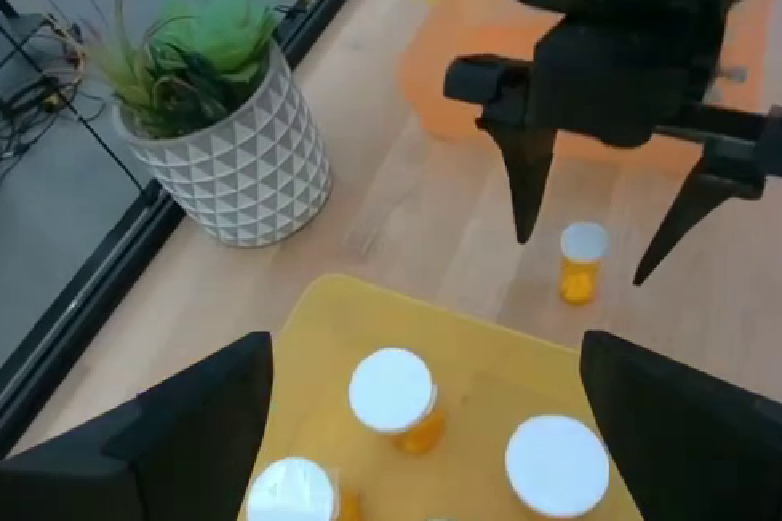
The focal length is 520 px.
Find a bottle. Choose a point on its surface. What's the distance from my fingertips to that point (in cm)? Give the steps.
Where the fingertips would meet: at (431, 357), depth ≈ 11.0 cm
Bottle: at (391, 390), depth ≈ 26.8 cm
Ahead = object depth − fingertip depth = 26.8 − 11.0 = 15.8 cm
Right of the fingertips ≈ -0.6 cm
Down from the fingertips ≈ 4.5 cm
Distance = √(ahead² + right² + down²) = √(15.8² + (-0.6)² + 4.5²) = 16.4 cm
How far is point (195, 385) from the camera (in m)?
0.079
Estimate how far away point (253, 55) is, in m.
0.347
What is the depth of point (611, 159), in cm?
39.7
